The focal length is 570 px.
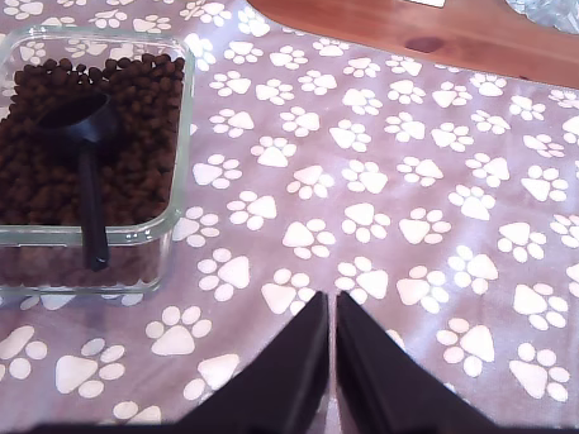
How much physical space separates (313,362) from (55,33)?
361 millimetres

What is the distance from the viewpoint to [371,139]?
0.43 metres

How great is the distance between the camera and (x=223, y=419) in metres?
0.08

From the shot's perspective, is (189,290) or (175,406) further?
(189,290)

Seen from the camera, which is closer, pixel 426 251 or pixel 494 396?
pixel 494 396

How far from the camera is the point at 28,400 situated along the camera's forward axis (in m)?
0.28

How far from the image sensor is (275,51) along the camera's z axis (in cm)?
50.2

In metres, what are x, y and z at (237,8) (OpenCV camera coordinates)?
(-0.047, -0.189, 0.514)

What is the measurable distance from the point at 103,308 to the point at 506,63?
407 mm

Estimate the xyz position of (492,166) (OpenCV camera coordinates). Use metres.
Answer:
(0.150, -0.037, 0.417)

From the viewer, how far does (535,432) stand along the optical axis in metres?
0.06

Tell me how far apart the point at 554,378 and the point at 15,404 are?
27.0 cm

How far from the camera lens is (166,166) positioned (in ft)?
1.07

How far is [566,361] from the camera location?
31.2 centimetres

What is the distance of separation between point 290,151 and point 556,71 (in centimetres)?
27.9

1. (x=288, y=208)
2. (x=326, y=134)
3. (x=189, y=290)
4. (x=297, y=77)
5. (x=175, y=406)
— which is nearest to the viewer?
(x=175, y=406)

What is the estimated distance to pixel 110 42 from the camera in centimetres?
39.5

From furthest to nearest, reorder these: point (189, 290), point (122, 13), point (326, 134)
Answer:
point (122, 13)
point (326, 134)
point (189, 290)

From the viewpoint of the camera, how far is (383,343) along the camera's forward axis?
103mm

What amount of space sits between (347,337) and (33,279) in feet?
0.79

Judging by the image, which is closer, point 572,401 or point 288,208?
point 572,401

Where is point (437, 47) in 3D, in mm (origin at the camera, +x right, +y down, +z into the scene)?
(140, -161, 530)

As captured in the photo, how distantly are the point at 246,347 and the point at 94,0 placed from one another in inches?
15.22
